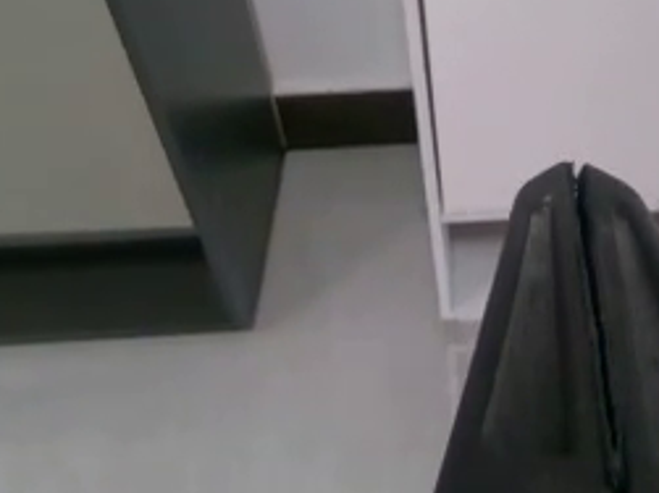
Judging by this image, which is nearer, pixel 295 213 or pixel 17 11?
pixel 17 11

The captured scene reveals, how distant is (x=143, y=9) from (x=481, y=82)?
0.224m

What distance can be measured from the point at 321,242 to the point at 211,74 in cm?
21.2

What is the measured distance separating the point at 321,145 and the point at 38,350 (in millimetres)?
342

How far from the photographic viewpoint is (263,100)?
34.75 inches

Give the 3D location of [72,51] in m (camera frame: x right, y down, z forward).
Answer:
(-0.159, -0.125, 0.587)

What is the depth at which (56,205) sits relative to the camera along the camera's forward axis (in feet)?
2.253

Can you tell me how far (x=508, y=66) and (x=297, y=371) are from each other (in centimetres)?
33.3

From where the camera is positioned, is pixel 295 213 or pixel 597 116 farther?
pixel 295 213

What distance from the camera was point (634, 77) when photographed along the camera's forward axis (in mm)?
552

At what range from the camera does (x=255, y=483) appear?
689mm

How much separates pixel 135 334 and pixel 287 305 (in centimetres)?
13.2

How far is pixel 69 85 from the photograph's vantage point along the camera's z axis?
0.606m

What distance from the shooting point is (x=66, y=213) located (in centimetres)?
69.3

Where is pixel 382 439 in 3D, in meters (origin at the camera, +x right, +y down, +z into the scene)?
(0.045, 0.155, 0.694)

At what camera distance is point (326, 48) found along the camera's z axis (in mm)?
874

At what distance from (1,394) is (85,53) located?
0.347 metres

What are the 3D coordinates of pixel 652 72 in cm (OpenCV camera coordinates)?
(21.7, -11.8, 54.7)

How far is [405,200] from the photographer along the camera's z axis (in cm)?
88.1

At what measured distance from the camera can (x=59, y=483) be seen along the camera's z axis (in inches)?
28.51

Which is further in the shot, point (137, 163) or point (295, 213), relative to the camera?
point (295, 213)
